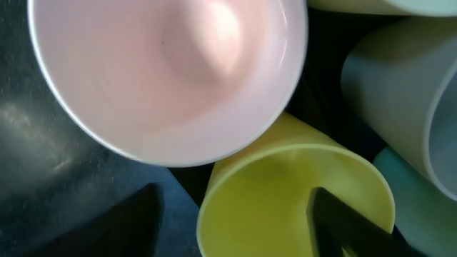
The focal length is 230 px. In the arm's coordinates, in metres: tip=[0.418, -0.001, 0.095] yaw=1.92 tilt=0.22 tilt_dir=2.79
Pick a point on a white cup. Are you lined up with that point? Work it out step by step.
White cup: pixel (398, 78)
Where the gripper would land: (215, 148)
Gap right in the image ≈ 0.071 m
Gap up in the image ≈ 0.055 m
Image right, in the arm's axes = (cos(yaw), sin(yaw)) = (cos(1.92), sin(1.92)) = (-0.342, 0.940)
Image up, in the arm's axes = (-sin(yaw), cos(yaw)) = (-0.940, -0.342)
Move = gap right × image right + gap up × image up = 0.071 × (-0.342, 0.940) + 0.055 × (-0.940, -0.342) = (-0.076, 0.048) m
Target = tip + move = (0.418, -0.001) + (-0.076, 0.048) = (0.342, 0.047) m
Distance to move = √((-0.076)² + 0.048²) = 0.090 m
Lined up (within 0.02 m)? 0.090 ≥ 0.02, so no
